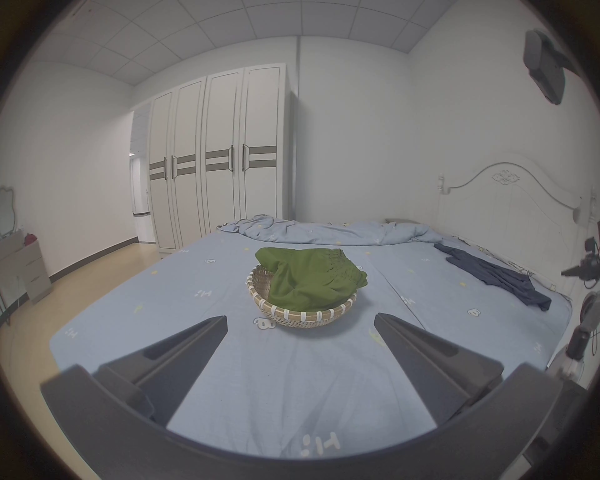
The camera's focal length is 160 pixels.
What's the range from the camera to the surface at (246, 359)? Roughly is fine.
Answer: 25cm.
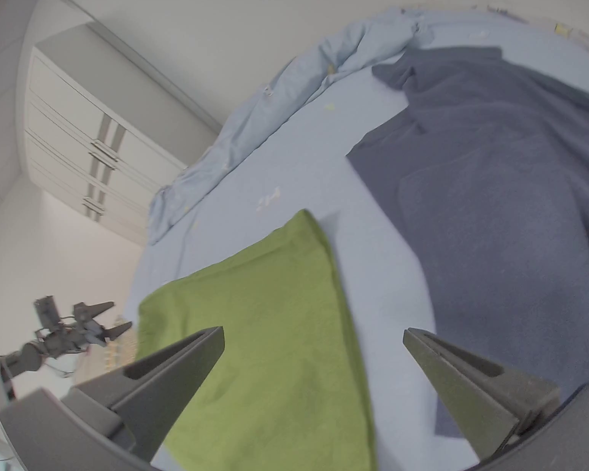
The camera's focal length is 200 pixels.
What's the range from the camera to the surface at (433, 211)? Roughly is fine.
Answer: 13cm.
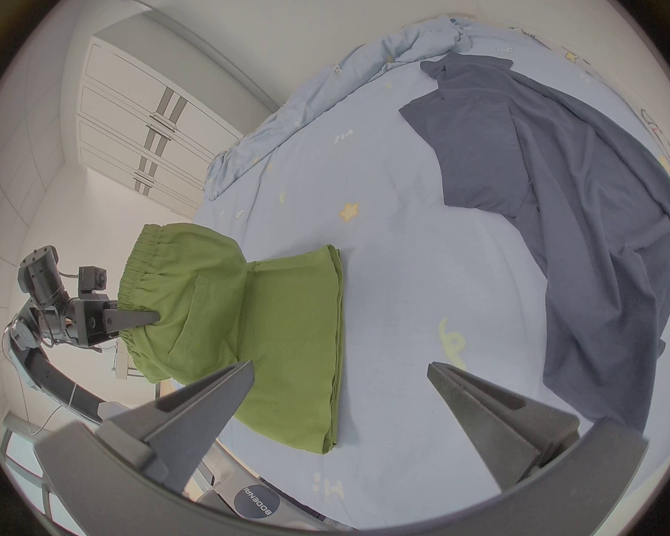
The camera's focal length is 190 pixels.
What's the range from the camera to the surface at (377, 184)? Roughly is fine.
Answer: 28cm.
